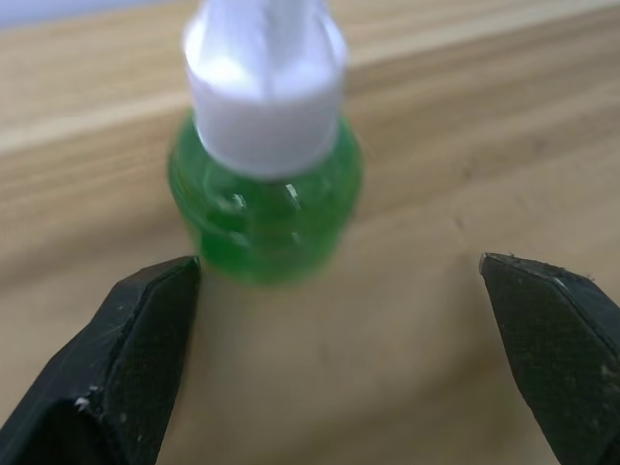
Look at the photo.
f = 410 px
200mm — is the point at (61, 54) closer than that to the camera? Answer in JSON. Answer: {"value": true}
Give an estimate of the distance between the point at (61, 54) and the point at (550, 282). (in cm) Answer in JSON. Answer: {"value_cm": 16}
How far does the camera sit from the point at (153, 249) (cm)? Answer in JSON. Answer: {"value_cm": 11}
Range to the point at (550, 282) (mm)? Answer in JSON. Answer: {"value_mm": 76}
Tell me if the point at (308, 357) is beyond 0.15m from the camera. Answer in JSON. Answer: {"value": false}
